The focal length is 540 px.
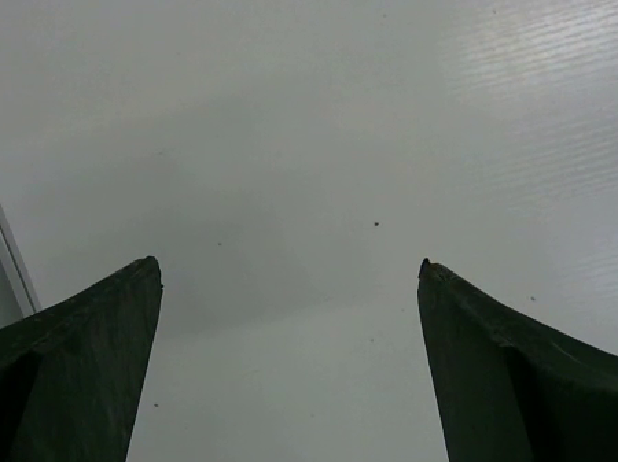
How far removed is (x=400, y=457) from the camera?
14.89 inches

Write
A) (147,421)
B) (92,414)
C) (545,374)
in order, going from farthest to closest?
(147,421), (92,414), (545,374)

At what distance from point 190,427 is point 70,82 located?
253 mm

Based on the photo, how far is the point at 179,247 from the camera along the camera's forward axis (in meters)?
0.361

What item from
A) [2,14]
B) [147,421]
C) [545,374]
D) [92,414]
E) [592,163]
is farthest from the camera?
[147,421]

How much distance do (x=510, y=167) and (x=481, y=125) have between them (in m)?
0.031

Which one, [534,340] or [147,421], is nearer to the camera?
[534,340]

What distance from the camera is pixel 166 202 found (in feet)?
1.160

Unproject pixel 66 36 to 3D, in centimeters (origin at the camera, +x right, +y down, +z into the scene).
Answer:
(-15.4, -12.4, 33.5)

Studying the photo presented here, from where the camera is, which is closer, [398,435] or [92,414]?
[92,414]

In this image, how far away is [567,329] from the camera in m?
0.336

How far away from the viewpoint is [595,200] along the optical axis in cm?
31.3

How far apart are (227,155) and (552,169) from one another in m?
0.197

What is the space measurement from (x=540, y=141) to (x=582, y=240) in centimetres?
6.6

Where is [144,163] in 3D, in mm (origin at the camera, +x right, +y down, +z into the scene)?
(-107, -44, 349)

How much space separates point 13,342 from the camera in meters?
0.090

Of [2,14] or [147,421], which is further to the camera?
[147,421]

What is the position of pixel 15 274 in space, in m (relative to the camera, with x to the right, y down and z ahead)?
(-0.214, 0.032, 0.394)

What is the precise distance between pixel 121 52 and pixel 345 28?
0.141 meters

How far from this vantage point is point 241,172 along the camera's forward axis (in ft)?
1.117

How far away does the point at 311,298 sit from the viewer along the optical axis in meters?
0.356

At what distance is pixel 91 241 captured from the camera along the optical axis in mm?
370

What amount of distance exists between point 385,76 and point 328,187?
7.5 cm
